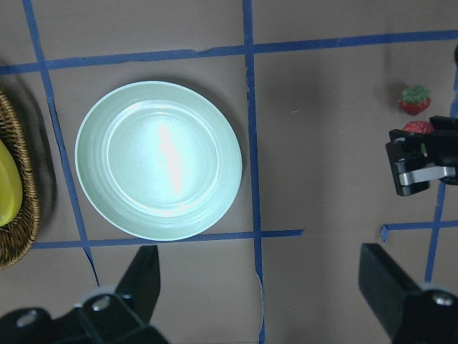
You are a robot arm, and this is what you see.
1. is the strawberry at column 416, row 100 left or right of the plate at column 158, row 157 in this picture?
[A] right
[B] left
[A]
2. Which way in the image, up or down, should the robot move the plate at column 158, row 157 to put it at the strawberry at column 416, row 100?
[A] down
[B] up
[B]
